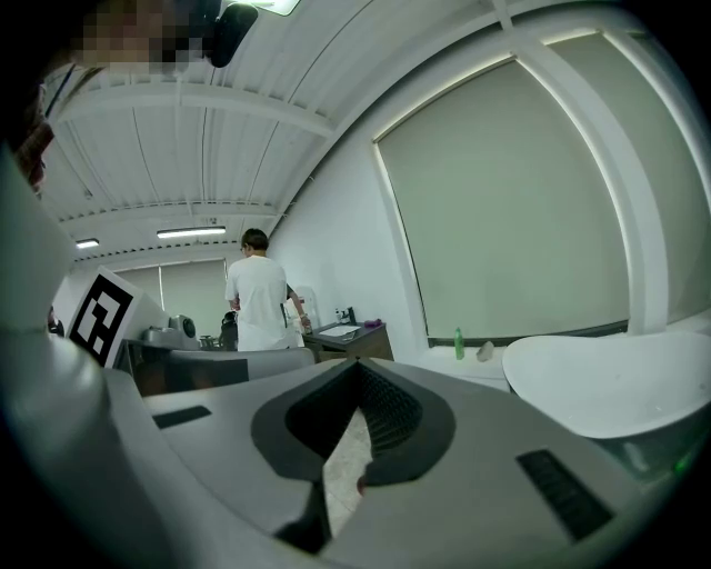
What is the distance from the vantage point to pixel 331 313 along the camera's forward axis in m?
2.167

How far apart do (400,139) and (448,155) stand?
0.531 m

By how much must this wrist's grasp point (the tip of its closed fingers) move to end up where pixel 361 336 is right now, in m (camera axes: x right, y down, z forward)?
(0.034, 0.400, 1.189)

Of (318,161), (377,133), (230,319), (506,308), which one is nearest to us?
(506,308)

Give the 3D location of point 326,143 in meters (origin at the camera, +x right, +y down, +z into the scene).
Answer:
(-0.359, -1.515, 1.566)

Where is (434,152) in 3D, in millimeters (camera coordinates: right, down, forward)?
(626, -1034, 1112)

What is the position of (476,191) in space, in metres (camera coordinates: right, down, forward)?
(0.837, -0.623, 0.971)

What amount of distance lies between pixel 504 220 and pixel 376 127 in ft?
4.544

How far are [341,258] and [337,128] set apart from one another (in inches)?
55.42

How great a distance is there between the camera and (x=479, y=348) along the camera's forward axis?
3.708 feet

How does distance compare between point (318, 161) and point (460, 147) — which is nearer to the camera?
point (460, 147)

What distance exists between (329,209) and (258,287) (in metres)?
1.275

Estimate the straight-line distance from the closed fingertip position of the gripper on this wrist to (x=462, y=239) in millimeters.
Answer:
1314

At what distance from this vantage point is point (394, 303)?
1414 mm

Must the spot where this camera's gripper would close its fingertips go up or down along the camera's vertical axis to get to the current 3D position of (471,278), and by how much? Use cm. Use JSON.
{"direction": "up", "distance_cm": 5.9}

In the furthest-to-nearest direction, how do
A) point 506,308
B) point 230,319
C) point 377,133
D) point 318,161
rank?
1. point 230,319
2. point 318,161
3. point 377,133
4. point 506,308

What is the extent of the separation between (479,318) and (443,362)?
0.436 meters

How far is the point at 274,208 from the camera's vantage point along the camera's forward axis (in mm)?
2867

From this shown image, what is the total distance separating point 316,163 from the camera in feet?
6.118

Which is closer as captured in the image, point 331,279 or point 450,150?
point 450,150

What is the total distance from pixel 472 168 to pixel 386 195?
73.9 centimetres

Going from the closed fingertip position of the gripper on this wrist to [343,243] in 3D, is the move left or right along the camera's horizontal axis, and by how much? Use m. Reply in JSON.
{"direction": "left", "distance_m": 0.149}

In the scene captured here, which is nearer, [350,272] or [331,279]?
[350,272]

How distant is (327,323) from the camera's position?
7.546ft

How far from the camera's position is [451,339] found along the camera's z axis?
134.0 centimetres

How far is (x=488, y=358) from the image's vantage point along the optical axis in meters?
0.948

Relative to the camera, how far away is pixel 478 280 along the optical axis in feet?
3.493
